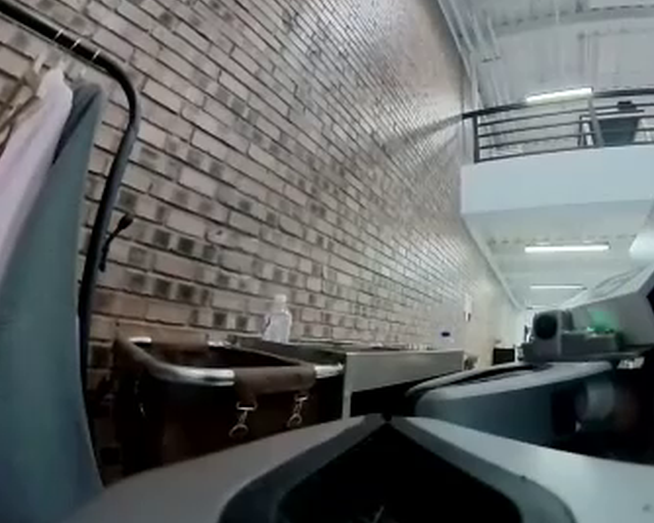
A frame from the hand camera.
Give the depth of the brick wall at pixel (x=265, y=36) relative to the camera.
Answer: 997mm
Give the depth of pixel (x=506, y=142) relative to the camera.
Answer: 3003mm
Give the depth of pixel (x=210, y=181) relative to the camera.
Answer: 854mm
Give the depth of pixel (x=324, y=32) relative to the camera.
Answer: 1265mm
